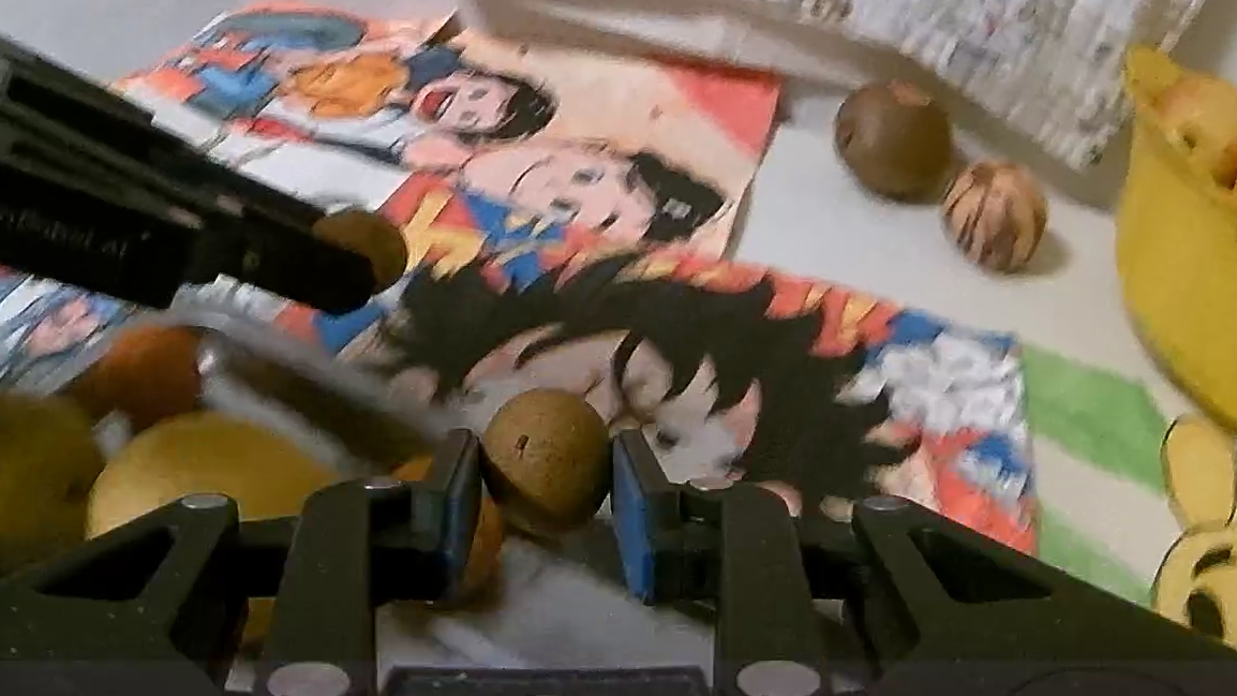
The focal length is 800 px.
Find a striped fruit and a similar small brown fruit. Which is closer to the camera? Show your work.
Striped fruit: at (995, 216), depth: about 30.8 cm
Similar small brown fruit: at (546, 459), depth: about 13.1 cm
Depths: 13.1 < 30.8
Closer: similar small brown fruit
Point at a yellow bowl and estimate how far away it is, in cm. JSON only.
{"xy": [1234, 314], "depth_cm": 21.0}
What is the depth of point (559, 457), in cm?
13.2
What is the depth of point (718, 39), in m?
0.410
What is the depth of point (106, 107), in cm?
19.1
